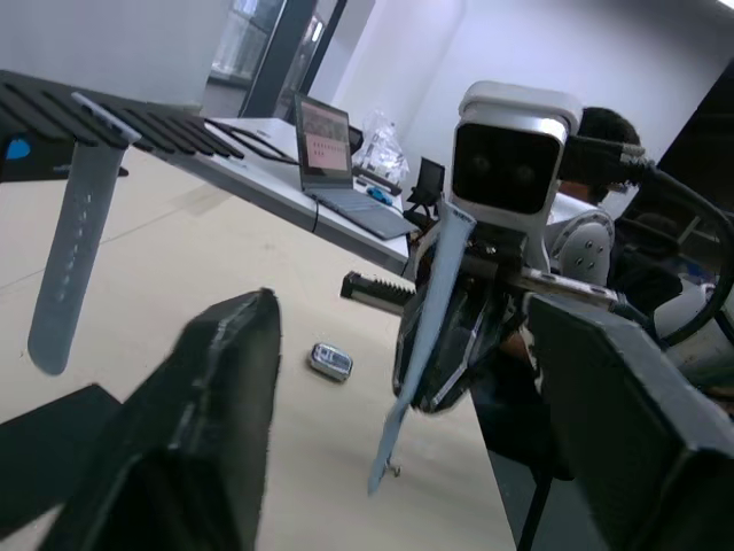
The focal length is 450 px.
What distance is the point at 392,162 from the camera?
4.823 feet

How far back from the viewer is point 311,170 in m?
0.949

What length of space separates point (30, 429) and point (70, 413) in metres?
0.020

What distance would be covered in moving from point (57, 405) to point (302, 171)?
29.32 inches

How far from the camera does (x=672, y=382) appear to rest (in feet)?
0.201

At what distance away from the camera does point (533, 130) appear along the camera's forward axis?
0.146 metres

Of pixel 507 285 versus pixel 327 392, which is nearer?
pixel 507 285

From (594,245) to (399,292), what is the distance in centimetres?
15.6

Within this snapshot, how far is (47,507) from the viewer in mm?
197

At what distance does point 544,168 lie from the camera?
15.2cm

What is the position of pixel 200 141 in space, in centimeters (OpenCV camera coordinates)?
(-5.2, -4.2, 14.8)

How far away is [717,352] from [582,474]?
0.872 ft

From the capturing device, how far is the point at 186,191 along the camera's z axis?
0.645m

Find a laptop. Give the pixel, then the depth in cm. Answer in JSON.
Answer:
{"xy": [333, 149], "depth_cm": 102.6}

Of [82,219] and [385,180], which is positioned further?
[385,180]

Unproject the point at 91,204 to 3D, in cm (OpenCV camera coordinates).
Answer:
(-7.9, -2.0, 13.4)

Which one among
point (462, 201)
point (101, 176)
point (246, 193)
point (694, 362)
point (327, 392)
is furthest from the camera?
point (246, 193)

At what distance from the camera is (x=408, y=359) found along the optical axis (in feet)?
0.426
